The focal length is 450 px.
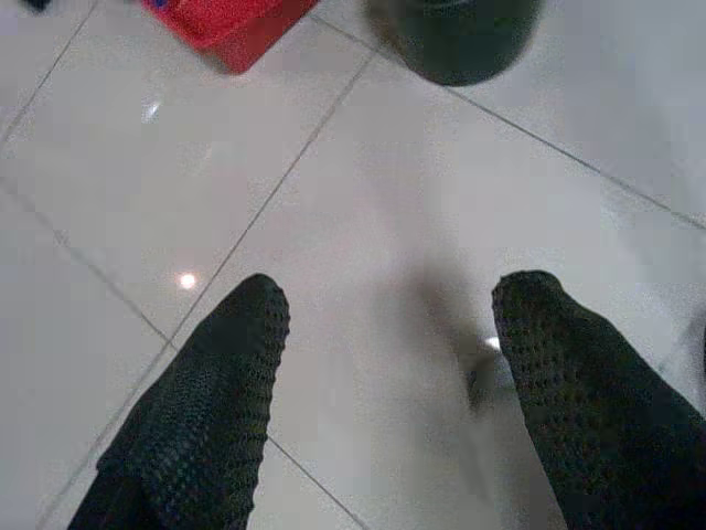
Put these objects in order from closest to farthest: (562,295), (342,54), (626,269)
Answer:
(562,295)
(626,269)
(342,54)

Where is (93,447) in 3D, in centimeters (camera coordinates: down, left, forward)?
(28.8, 41.7, 70.5)

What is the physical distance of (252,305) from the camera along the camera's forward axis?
0.083 meters

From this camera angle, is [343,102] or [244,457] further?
[343,102]

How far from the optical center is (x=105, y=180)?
808mm

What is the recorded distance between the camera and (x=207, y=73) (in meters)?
0.748

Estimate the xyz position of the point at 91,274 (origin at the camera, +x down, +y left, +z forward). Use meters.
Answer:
(0.015, 0.462, 0.776)

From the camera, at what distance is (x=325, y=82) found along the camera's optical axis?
2.238ft

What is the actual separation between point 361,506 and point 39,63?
3.237 ft

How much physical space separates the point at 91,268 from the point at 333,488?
1.825 feet

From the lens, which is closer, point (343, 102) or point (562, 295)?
point (562, 295)

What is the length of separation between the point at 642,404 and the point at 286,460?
60.5cm

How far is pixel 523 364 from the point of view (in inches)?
3.39

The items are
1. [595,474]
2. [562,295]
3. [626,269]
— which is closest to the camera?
[595,474]

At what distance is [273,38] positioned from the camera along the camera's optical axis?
698 millimetres

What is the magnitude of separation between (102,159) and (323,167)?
44.5 cm

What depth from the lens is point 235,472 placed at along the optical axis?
66 mm

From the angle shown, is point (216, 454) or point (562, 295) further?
point (562, 295)

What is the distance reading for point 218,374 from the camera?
0.062 metres

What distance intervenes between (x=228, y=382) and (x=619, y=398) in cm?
5.5

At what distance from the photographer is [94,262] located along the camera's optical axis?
0.781 meters

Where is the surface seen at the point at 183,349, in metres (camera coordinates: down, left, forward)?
(0.013, 0.026, 0.067)
